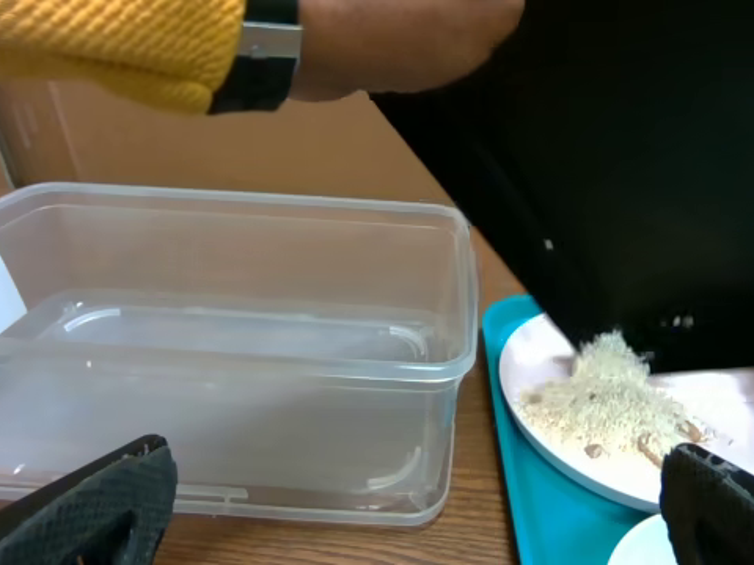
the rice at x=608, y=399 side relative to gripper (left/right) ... right
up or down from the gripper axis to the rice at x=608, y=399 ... down
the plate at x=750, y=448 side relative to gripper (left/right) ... right
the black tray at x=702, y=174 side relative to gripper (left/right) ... right
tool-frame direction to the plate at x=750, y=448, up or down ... down
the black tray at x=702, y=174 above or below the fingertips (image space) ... above
